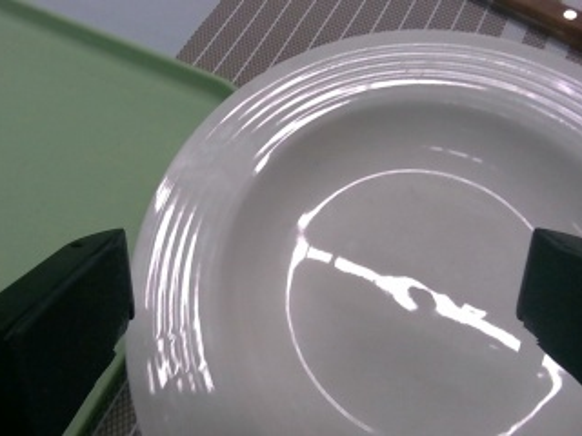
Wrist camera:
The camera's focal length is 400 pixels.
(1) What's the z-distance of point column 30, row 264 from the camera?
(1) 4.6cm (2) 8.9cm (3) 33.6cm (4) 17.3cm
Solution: (4) 17.3cm
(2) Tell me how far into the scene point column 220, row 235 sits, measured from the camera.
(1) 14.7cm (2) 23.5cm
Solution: (1) 14.7cm
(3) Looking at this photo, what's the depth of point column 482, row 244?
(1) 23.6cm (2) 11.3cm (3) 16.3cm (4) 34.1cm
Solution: (3) 16.3cm
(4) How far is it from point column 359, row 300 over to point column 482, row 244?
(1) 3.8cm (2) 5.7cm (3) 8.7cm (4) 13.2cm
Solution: (2) 5.7cm
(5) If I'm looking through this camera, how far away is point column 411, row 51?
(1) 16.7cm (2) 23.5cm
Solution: (1) 16.7cm
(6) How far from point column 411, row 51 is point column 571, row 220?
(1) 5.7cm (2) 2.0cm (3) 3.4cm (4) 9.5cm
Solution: (4) 9.5cm
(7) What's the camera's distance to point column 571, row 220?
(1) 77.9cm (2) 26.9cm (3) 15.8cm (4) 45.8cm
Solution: (3) 15.8cm
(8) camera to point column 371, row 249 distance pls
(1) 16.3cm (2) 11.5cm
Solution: (1) 16.3cm
